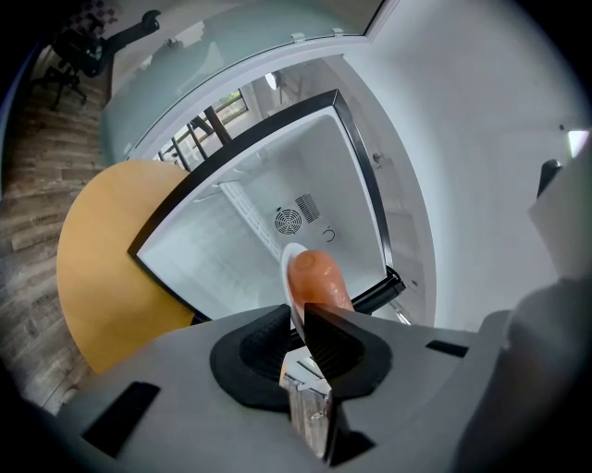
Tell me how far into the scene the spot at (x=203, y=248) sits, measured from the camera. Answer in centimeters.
~37 centimeters.

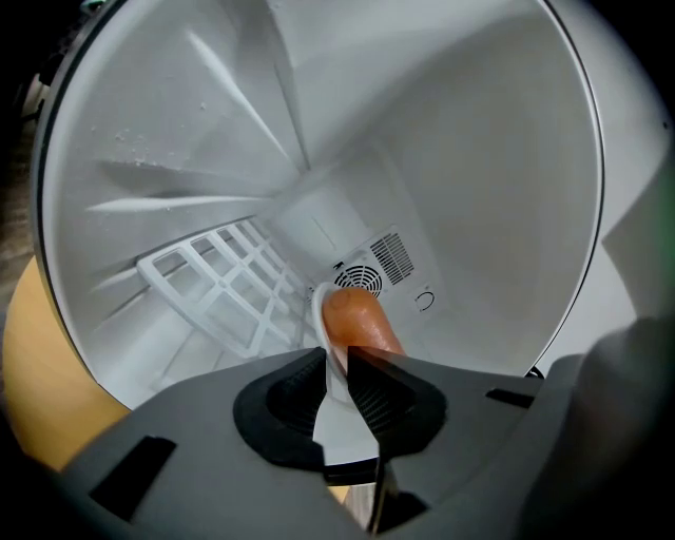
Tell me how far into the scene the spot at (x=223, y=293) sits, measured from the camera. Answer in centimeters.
~8 centimeters.

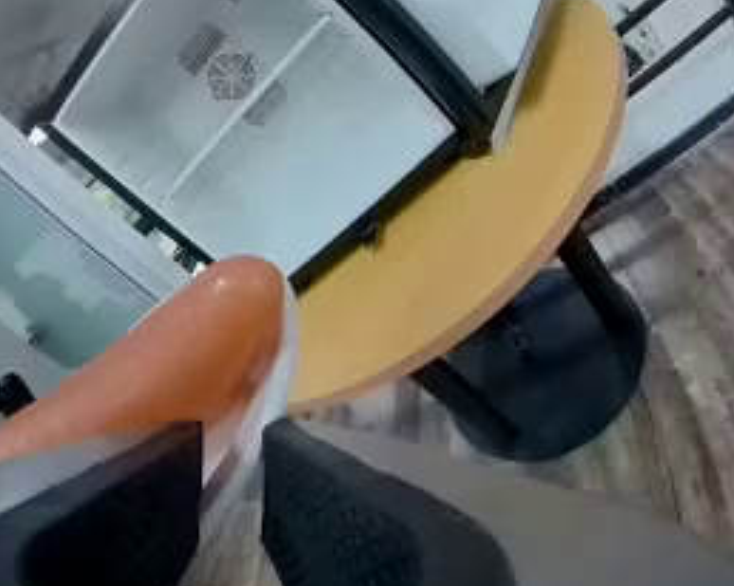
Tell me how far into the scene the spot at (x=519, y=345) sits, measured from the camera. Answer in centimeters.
~124 centimeters.

